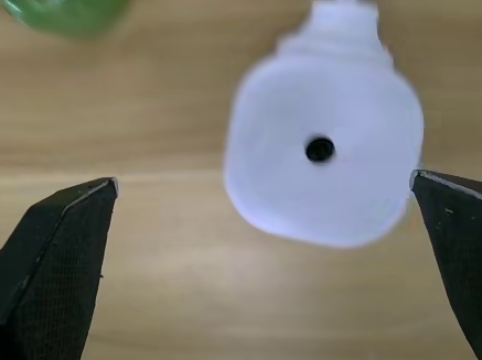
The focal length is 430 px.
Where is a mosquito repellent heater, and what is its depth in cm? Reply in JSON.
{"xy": [323, 161], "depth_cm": 13.0}
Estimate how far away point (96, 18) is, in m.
0.156
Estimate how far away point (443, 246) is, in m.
0.090
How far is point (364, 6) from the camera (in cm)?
14.4
